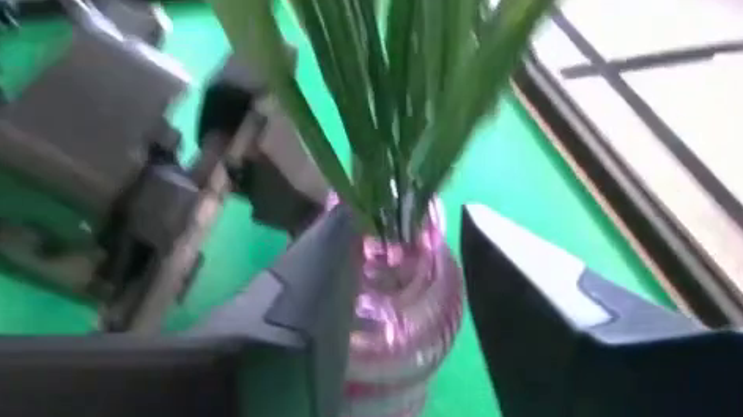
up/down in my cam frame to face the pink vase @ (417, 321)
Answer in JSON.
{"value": "down"}
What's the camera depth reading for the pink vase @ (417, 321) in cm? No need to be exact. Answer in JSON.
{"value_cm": 12}
